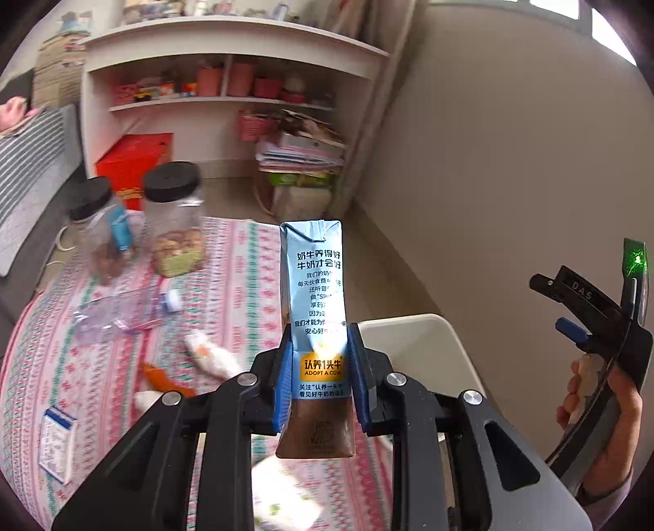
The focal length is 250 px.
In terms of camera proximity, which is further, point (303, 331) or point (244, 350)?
point (244, 350)

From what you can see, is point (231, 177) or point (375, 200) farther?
point (231, 177)

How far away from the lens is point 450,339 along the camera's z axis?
0.435 meters

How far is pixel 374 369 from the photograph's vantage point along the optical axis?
8.5 cm

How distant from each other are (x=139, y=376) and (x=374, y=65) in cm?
104.6

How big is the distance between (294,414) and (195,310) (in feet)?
1.038

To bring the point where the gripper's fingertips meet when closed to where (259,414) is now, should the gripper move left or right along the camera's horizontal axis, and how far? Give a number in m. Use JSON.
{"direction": "left", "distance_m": 0.018}

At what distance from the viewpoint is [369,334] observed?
422 millimetres

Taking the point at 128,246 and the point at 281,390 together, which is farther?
the point at 128,246

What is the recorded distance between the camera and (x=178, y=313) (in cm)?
33.8

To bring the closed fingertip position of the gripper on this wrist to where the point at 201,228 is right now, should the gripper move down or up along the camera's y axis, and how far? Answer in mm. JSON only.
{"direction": "up", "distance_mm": 103}

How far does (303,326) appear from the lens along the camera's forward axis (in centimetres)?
10.5

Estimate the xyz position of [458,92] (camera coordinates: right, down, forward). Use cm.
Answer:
(42.3, -55.4, 54.7)

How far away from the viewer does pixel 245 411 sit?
0.064 metres

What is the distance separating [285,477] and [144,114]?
131.6 centimetres

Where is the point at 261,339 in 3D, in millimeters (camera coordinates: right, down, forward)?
(-86, 97, 342)

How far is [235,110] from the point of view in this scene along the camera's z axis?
95.1 centimetres

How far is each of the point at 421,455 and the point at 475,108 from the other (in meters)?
0.816

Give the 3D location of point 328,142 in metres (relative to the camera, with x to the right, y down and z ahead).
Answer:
(0.022, -0.480, 0.858)

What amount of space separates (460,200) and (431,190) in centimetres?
12.5

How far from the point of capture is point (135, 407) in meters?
0.218

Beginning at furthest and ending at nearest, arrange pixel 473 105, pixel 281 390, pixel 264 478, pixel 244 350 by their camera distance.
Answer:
pixel 473 105
pixel 244 350
pixel 264 478
pixel 281 390

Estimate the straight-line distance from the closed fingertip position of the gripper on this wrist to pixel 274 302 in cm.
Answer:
27.4

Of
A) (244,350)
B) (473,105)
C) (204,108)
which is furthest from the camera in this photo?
(204,108)

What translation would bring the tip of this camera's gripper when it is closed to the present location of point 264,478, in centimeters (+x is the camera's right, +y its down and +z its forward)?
(-5.7, 17.2, 5.2)

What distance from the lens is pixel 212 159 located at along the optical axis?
3.588 feet

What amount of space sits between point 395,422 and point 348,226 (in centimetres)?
106.7
